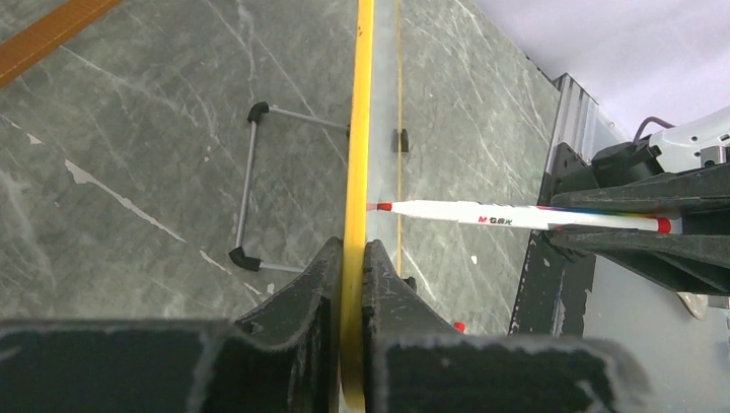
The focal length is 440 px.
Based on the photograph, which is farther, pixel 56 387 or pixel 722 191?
pixel 722 191

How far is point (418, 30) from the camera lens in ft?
1.959

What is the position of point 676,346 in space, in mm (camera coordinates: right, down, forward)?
(488, 219, 671)

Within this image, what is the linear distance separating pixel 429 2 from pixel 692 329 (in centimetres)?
68.8

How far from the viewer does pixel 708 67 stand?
0.689 meters

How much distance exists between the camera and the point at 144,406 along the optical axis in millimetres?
32

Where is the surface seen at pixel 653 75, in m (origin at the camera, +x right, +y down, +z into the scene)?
(0.500, -0.227, 0.734)

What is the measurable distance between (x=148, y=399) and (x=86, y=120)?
0.365 m

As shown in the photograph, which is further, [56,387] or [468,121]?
[468,121]

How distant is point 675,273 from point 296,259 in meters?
0.275

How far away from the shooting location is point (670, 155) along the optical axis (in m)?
0.477

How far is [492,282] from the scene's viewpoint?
50.2cm

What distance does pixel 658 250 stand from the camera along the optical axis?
0.173 m

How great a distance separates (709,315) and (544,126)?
468mm

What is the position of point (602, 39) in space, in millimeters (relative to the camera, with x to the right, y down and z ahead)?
(405, -285, 724)

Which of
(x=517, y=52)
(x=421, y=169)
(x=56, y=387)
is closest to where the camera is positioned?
(x=56, y=387)

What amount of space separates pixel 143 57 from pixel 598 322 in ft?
2.016

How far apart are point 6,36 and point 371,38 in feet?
1.035

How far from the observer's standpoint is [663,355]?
64.1 cm

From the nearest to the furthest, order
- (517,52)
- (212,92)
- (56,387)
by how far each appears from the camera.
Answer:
(56,387)
(212,92)
(517,52)

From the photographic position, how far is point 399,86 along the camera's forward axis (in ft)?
1.747

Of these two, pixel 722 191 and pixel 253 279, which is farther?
pixel 253 279

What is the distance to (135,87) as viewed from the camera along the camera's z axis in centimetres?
35.9
